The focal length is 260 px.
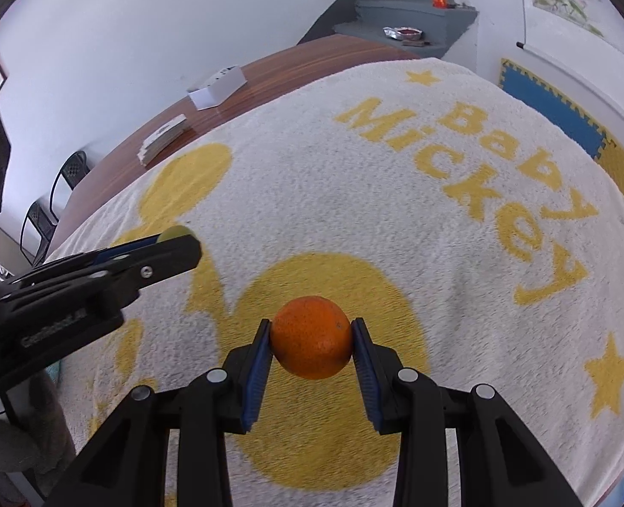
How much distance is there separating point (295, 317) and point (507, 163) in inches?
8.90

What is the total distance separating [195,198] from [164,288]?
4.24 inches

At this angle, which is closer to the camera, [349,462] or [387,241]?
[349,462]

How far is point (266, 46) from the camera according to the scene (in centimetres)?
136.8

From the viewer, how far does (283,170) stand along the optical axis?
0.246 m

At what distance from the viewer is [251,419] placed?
0.220 feet

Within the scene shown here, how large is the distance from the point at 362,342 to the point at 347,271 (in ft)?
0.255

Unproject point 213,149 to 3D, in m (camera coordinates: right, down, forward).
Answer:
(-0.132, -0.139, 0.316)

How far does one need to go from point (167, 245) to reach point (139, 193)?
0.297 m

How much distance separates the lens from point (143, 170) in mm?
384

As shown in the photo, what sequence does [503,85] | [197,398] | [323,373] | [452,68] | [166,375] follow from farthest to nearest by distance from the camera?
[503,85]
[452,68]
[166,375]
[323,373]
[197,398]

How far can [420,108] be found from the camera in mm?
250

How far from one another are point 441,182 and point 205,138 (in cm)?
33.0

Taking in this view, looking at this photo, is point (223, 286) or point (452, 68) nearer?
point (223, 286)

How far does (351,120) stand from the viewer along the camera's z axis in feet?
0.872

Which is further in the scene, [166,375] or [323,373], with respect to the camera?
[166,375]

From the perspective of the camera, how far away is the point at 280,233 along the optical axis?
205 mm

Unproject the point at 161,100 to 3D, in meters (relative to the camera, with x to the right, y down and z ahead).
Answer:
(-1.073, -1.097, 1.412)

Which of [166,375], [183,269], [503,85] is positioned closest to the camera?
[183,269]

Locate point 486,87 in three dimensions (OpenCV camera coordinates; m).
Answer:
(0.239, -0.231, 0.248)

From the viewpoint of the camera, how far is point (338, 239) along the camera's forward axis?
187 millimetres

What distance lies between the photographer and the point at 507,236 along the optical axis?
14.8cm

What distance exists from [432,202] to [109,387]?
0.331m
